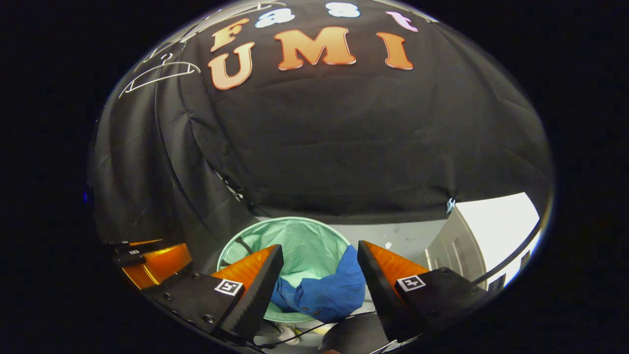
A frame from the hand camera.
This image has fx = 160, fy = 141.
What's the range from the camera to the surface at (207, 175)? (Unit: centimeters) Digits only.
83.4
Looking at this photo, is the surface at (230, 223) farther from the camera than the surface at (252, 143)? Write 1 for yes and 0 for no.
1
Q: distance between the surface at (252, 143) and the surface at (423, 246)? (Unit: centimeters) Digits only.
143.7
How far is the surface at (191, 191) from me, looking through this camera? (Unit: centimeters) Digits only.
81.6
